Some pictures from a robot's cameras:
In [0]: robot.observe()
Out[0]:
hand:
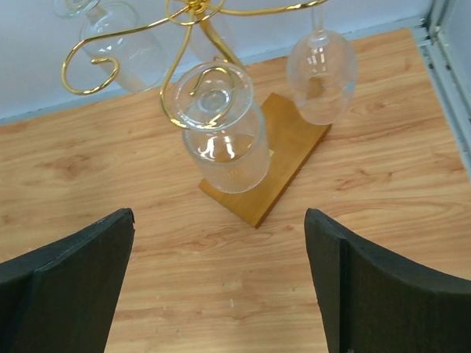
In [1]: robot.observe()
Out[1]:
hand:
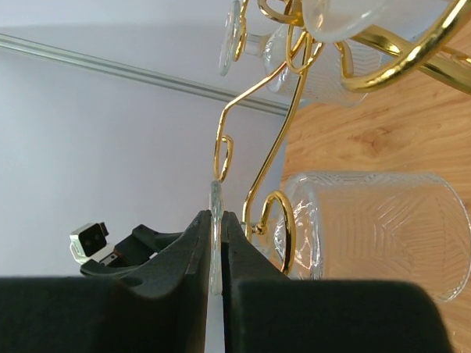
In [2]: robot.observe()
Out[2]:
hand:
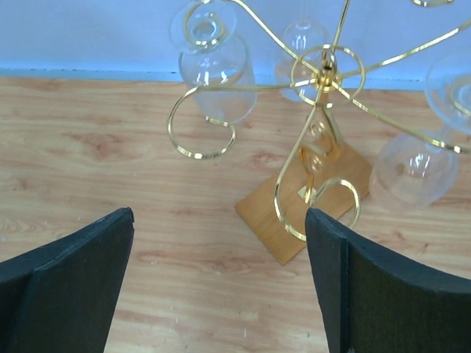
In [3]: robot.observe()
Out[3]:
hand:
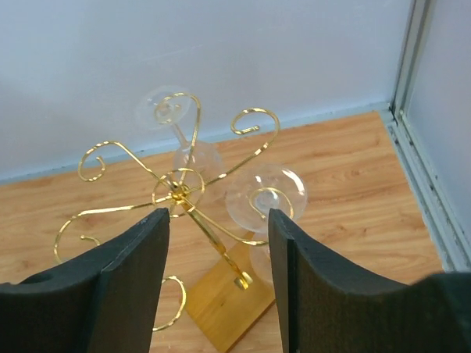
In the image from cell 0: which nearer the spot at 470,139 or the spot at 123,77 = The spot at 123,77.
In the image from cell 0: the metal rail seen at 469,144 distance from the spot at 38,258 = 58.4 centimetres.
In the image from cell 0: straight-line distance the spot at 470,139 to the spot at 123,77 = 50.5 centimetres.
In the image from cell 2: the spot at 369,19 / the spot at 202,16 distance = 34.8 centimetres.
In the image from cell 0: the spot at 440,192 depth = 47.7 centimetres.
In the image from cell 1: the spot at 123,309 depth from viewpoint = 3.6 centimetres.
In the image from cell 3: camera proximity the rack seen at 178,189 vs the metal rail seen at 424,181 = The rack.
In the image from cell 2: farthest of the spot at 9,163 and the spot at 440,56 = The spot at 9,163.
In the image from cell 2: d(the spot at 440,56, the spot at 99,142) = 62.6 centimetres.
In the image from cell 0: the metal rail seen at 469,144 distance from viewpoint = 50.5 centimetres.
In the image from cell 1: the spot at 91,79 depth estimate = 94.1 centimetres.
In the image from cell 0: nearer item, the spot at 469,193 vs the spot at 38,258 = The spot at 38,258.
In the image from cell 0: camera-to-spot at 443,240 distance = 45.3 centimetres.
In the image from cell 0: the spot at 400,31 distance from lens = 59.7 centimetres.
